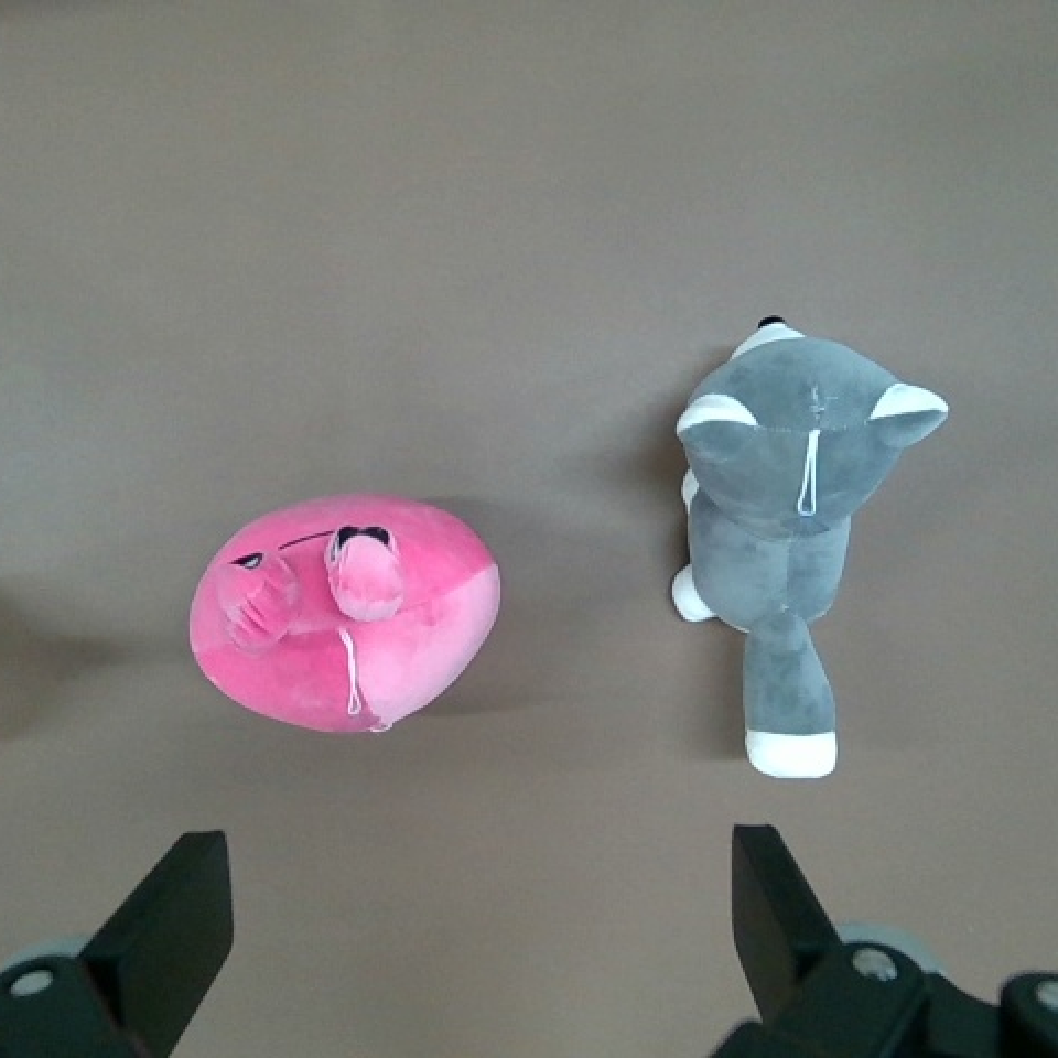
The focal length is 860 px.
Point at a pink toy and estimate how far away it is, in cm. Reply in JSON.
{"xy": [344, 607], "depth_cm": 43.2}
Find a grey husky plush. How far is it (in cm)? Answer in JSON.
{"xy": [794, 428], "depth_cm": 44.4}
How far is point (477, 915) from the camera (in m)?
0.623
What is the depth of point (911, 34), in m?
0.581
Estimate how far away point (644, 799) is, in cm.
61.5
